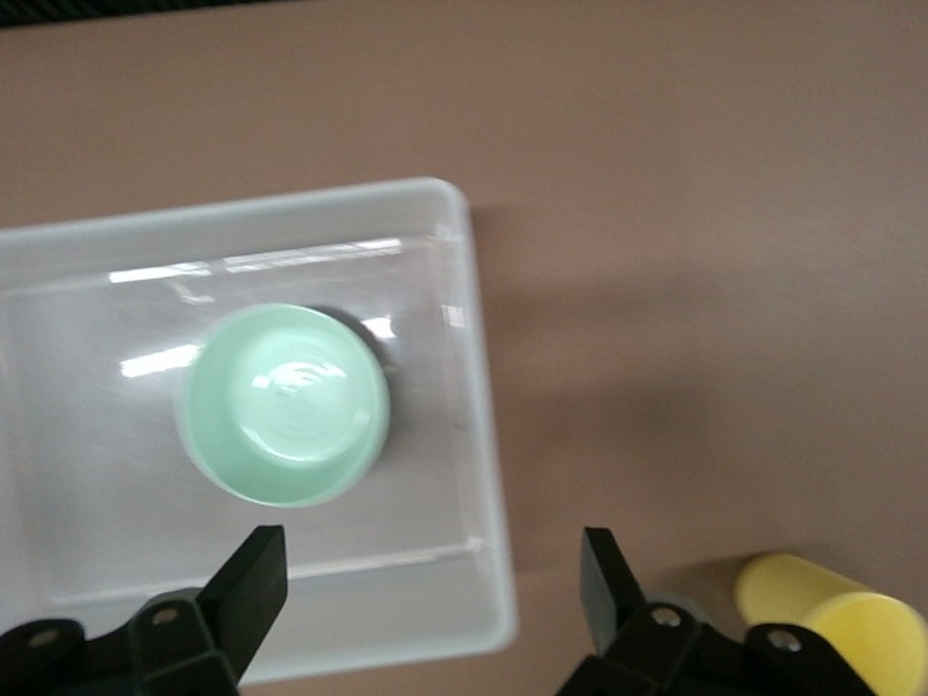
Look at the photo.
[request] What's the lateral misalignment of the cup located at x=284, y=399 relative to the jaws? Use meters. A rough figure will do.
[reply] left by 0.11
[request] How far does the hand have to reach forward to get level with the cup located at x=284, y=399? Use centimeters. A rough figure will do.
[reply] 21
